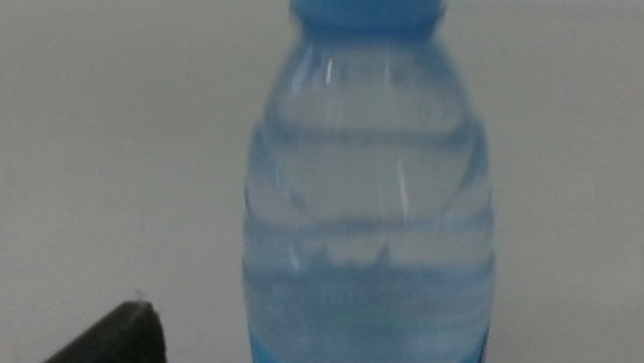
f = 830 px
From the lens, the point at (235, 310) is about 12.1 inches away.
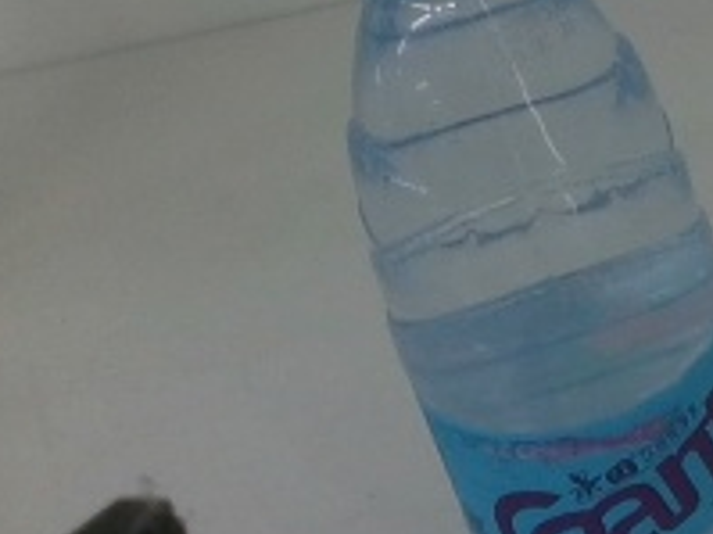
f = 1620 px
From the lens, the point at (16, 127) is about 25.4 inches away.
